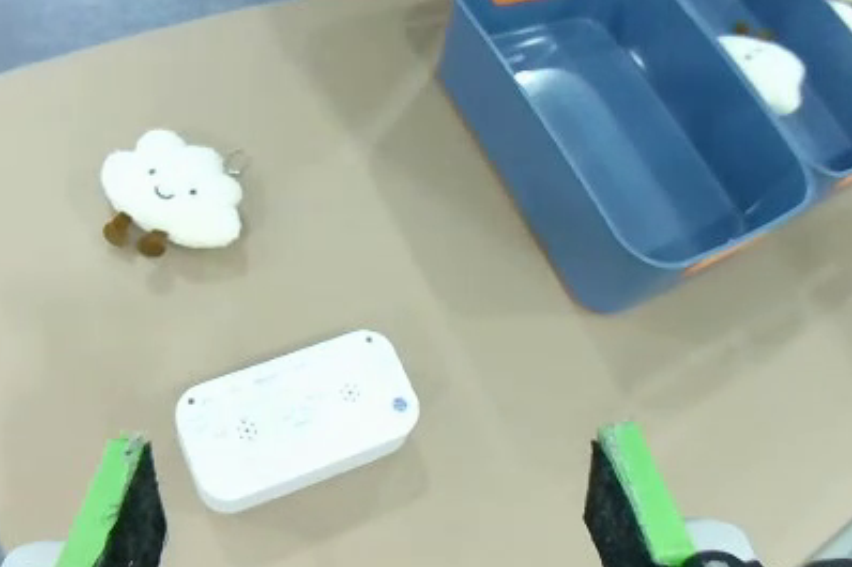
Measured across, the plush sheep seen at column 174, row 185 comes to 9.0 cm.
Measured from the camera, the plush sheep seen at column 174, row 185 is 49.7 cm away.
